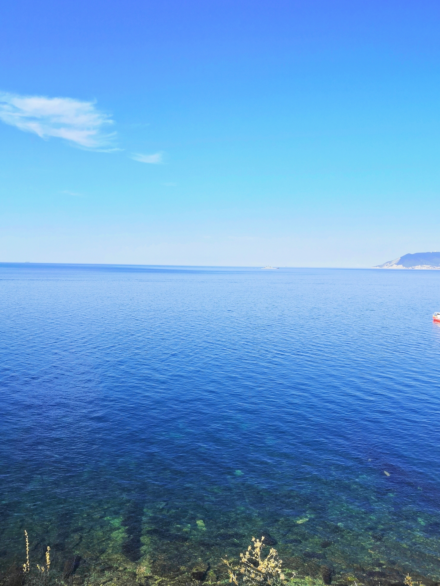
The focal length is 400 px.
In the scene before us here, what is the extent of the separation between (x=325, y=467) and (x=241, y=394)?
2110cm

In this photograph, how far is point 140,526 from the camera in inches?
1142

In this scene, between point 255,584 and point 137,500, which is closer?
point 255,584

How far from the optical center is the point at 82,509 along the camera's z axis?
3072cm

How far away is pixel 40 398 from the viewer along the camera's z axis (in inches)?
2153

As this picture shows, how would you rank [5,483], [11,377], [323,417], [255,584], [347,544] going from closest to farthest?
[255,584] → [347,544] → [5,483] → [323,417] → [11,377]

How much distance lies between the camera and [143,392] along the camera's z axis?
5888 centimetres

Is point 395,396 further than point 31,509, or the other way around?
point 395,396

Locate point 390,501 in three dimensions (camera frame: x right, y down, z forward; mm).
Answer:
(14565, 17920, 33606)

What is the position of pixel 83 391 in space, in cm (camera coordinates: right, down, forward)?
(-1999, 1472, 5809)

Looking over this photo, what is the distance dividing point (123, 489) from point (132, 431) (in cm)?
1216

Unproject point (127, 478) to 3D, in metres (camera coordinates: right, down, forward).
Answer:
(-8.42, 17.14, 35.95)

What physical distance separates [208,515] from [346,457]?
17.5 meters

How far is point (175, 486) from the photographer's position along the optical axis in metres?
35.0

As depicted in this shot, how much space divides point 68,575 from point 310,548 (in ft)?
52.3

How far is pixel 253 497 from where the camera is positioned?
3355 cm

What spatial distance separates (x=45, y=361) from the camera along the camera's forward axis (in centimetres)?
7227

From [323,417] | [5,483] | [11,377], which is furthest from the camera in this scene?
[11,377]

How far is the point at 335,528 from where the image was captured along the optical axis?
29710 millimetres

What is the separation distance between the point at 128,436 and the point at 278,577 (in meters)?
25.3

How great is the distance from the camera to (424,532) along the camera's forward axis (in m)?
29.5

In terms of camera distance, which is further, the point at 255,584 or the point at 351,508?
the point at 351,508

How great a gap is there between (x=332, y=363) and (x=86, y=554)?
5869 cm
